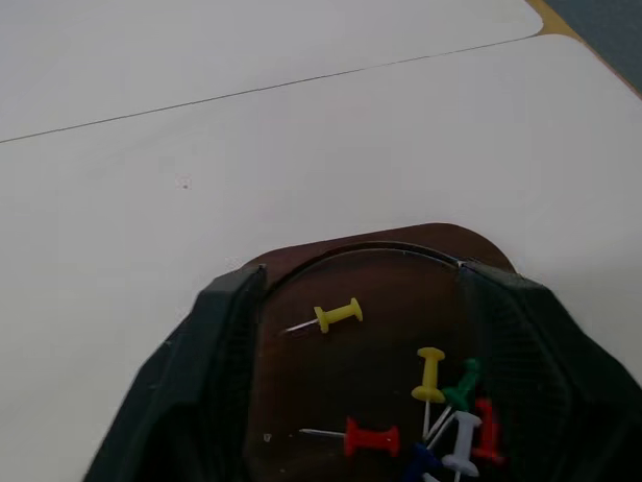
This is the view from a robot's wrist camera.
Point (518, 466) is how far from the small shallow rounded tray at (367, 334)? Answer: Approx. 7.9 cm
Point (378, 274) is how far from point (395, 396)? Answer: Approx. 4.5 cm
Point (365, 201) is how far from point (352, 244)? Answer: Approx. 3.2 cm
Point (305, 306) is how far from point (403, 387)? Answer: Approx. 4.5 cm
